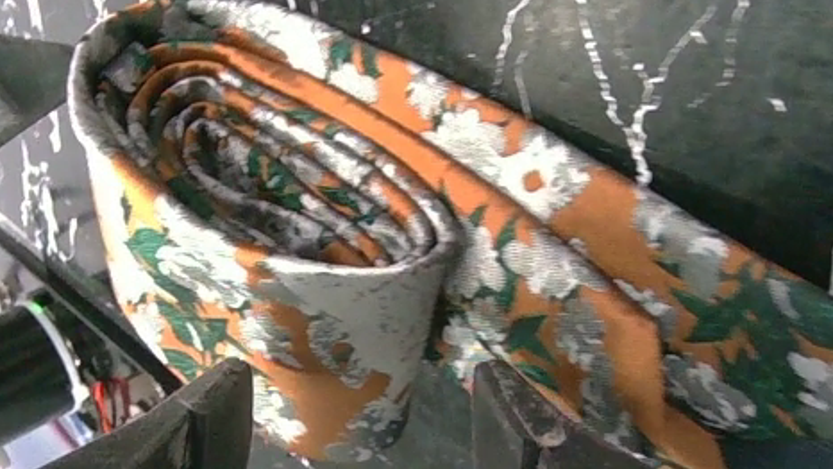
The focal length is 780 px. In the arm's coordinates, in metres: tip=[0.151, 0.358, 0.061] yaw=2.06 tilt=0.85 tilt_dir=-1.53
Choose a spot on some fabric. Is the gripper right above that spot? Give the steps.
Fabric: at (361, 231)
Spot straight below the gripper: (393, 353)
Error right in the picture ≈ -0.025 m
Error up in the picture ≈ 0.013 m
Picture right, in the arm's axes = (cos(yaw), sin(yaw)) = (cos(2.06), sin(2.06)) = (-0.470, 0.883)
Picture up, in the arm's axes = (-sin(yaw), cos(yaw)) = (-0.883, -0.470)
Move = error right × picture right + error up × picture up = -0.025 × (-0.470, 0.883) + 0.013 × (-0.883, -0.470) = (0.000, -0.028) m
New position = tip + move = (0.151, 0.358) + (0.000, -0.028) = (0.151, 0.330) m
Length of the move = √(0.000² + (-0.028)²) = 0.028 m
Lined up (within 0.02 m)? 0.028 ≥ 0.02, so no
